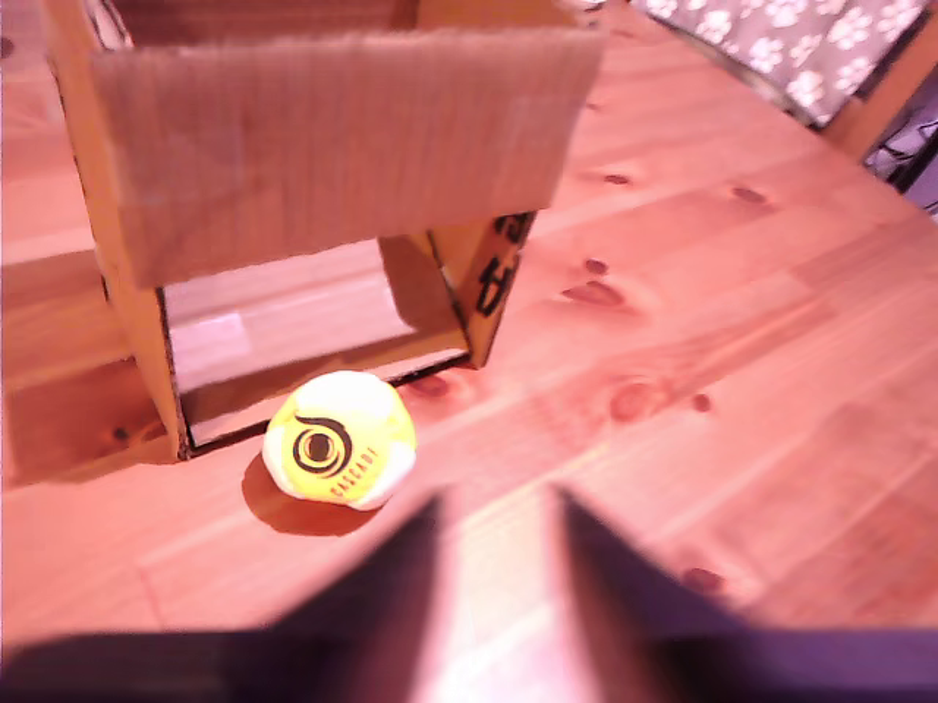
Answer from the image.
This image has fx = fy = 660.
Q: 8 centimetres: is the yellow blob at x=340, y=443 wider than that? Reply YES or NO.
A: NO
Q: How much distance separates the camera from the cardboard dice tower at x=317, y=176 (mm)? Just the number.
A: 196
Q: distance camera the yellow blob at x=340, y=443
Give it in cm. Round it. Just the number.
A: 25
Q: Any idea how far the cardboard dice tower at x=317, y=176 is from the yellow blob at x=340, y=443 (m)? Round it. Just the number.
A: 0.10
